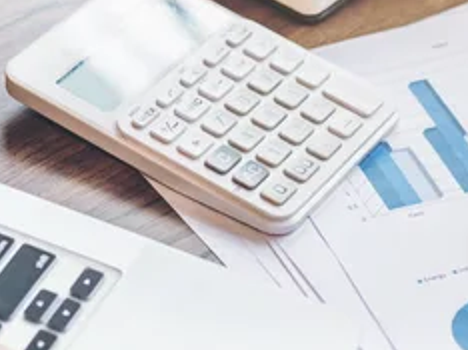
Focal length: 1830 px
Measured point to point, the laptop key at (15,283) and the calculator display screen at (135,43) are 13.7 centimeters apart.
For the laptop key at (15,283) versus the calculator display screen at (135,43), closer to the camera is the laptop key.
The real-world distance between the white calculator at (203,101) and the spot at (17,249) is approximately 10.7 centimeters.
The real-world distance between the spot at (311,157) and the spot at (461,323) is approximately 8.9 centimeters.
